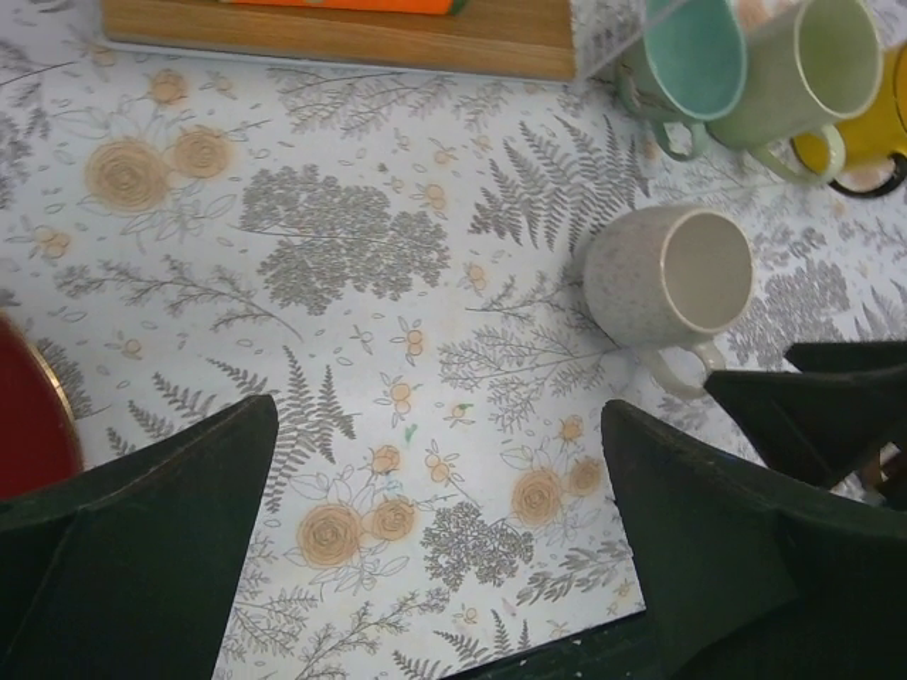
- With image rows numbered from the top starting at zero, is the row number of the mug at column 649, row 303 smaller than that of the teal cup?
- no
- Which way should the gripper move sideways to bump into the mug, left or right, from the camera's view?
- right
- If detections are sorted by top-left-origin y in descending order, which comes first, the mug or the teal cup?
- the mug
